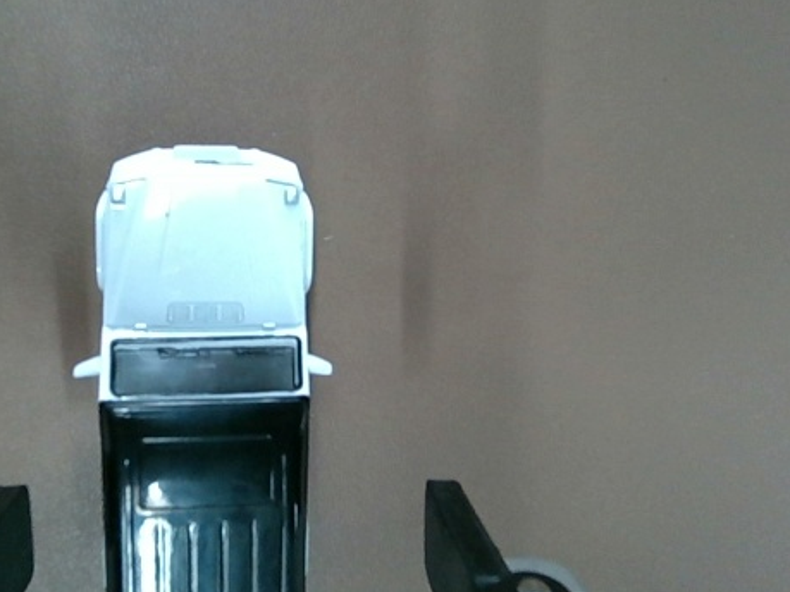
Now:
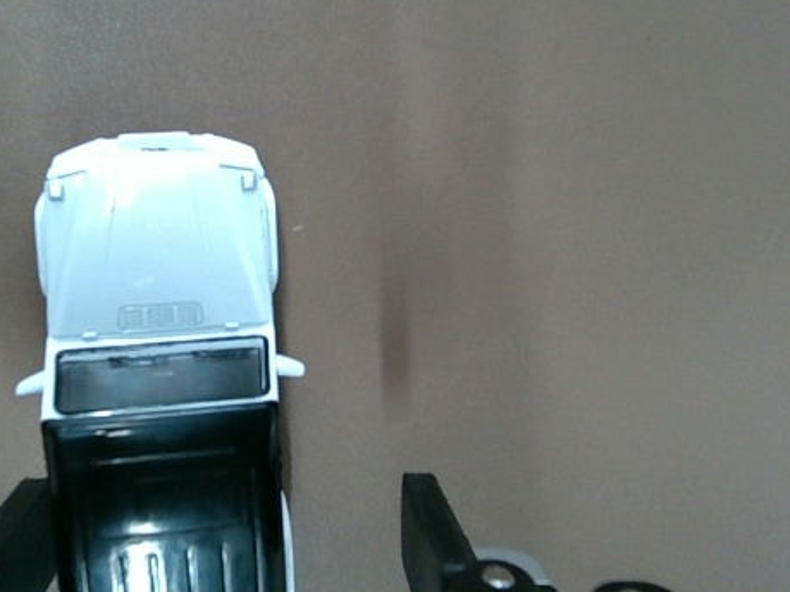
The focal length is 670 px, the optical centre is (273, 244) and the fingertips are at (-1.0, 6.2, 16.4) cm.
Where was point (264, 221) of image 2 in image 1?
[302, 232]
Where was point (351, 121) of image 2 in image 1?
[384, 142]
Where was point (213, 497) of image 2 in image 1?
[247, 478]
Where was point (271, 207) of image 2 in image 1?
[309, 220]
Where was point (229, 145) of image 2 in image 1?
[274, 160]
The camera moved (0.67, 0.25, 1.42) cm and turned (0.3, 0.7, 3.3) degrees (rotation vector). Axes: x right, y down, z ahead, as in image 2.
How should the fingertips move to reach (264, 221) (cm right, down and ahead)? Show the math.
In image 1: (302, 232)
Lens distortion: small
Without the rotation = (302, 232) rotated by (-0.3, -0.7, -3.3) degrees = (293, 234)
Parallax in x = 293 - 264 = 29 px
Pixels from centre = 293 - 273 = 20 px
Depth = (focal length * move right - pixels from centre * move ahead) / parallax = (670 * 0.67 - 20 * 1.42) / 29 = (448.9 - 28.4) / 29 = 420.5 / 29 = 14.5 cm
Right of the camera = (x - centre x) * depth / focal length = (264 - 273) * 14.5 / 670 = -0.2 cm
Down from the camera = (y - centre y) * depth / focal length = (221 - 244) * 14.5 / 670 = -0.5 cm
From the fingertips = (right, down, depth) - fingertips = (-0.2, -0.5, 14.5) - (-1.0, 6.2, 16.4) = (0.8, -6.7, -1.9) cm
Would closing now pinch that exact spot? no
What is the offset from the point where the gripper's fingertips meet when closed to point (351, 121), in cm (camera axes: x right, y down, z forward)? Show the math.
In image 1: (384, 142)
Lens distortion: small
Without the rotation = (384, 142) rotated by (-0.3, -0.7, -3.3) degrees = (370, 140)
Parallax in x = 370 - 351 = 19 px
Pixels from centre = 370 - 273 = 97 px
Depth = (focal length * move right - pixels from centre * move ahead) / parallax = (670 * 0.67 - 97 * 1.42) / 19 = (448.9 - 137.74) / 19 = 311.16 / 19 = 16.4 cm
Right of the camera = (x - centre x) * depth / focal length = (351 - 273) * 16.4 / 670 = 1.9 cm
Down from the camera = (y - centre y) * depth / focal length = (121 - 244) * 16.4 / 670 = -3.0 cm
From the fingertips = (right, down, depth) - fingertips = (1.9, -3.0, 16.4) - (-1.0, 6.2, 16.4) = (2.9, -9.2, 0.0) cm
Would closing now pinch that exact spot? no
